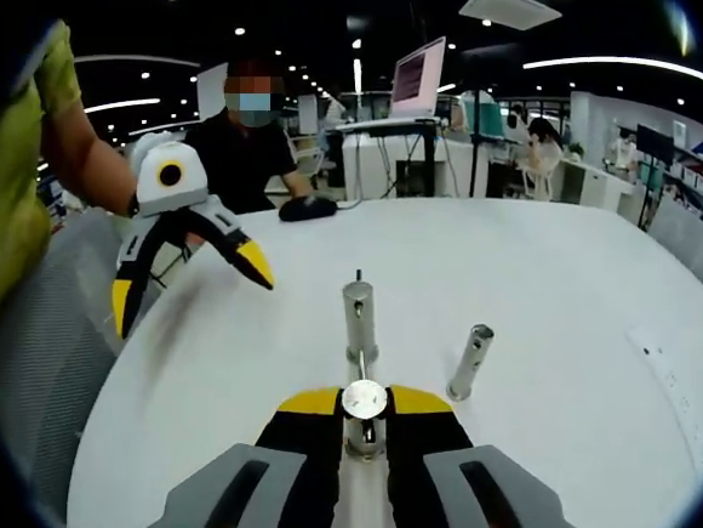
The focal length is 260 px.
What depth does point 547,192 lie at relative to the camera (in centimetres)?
166.0

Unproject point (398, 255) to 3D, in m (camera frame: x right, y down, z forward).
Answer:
(0.061, -0.011, 0.330)

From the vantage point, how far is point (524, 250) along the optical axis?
1.060ft

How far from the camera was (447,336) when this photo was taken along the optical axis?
0.203 metres

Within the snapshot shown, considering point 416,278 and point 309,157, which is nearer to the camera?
point 416,278

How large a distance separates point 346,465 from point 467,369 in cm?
9.5

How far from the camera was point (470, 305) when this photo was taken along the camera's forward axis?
23.5 cm

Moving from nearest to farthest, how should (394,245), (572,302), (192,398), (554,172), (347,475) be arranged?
1. (347,475)
2. (192,398)
3. (572,302)
4. (394,245)
5. (554,172)

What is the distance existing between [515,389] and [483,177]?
2.039 metres

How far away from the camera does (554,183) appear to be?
2.726m

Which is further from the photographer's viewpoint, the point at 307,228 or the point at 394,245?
the point at 307,228

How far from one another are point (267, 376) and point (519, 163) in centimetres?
229.7

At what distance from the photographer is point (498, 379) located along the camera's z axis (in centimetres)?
15.8

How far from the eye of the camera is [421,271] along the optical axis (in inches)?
11.56

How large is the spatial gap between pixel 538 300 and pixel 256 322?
30.1cm

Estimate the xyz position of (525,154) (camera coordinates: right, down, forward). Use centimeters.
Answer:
(141.3, -91.5, 161.1)

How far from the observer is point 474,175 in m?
1.632

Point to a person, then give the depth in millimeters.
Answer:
[249,148], 781 millimeters
